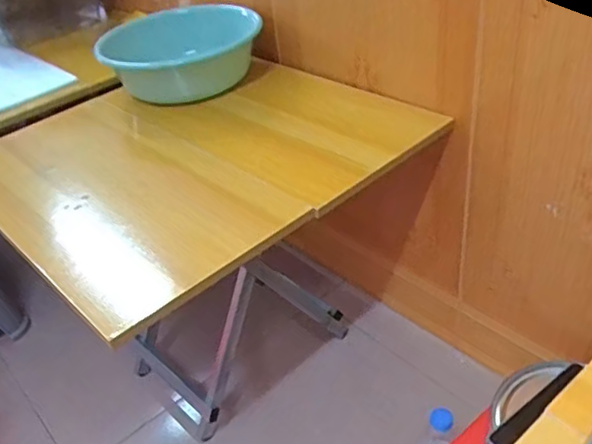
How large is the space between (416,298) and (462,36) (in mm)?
595

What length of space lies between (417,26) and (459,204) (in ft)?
0.99

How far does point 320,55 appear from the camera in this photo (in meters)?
1.17

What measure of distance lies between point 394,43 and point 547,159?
13.17 inches

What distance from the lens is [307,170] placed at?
1.28 meters

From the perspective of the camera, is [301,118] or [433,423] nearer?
[433,423]

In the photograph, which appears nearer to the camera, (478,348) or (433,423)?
(433,423)

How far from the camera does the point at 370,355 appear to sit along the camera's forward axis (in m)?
1.18

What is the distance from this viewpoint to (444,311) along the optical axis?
3.955ft

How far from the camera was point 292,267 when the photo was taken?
1524 mm

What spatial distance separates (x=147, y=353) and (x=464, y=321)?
0.66 metres

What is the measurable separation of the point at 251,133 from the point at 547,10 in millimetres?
654

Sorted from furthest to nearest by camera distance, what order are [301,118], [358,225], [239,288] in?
[358,225] > [301,118] > [239,288]

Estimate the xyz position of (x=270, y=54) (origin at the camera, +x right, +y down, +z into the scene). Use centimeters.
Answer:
(-5.4, -35.2, 123.9)

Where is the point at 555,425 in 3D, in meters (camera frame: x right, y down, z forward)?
(0.209, 0.163, 0.467)

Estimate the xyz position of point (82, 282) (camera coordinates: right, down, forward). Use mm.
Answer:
(-247, 70, 675)

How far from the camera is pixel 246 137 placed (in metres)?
1.24

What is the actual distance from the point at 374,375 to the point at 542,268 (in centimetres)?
39.9

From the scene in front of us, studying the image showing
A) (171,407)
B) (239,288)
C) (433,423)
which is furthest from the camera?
(171,407)

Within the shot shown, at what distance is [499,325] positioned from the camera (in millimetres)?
1072

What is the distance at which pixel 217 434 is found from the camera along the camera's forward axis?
1093 millimetres

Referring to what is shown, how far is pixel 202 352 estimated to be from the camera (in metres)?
1.39

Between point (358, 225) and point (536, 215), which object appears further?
point (358, 225)
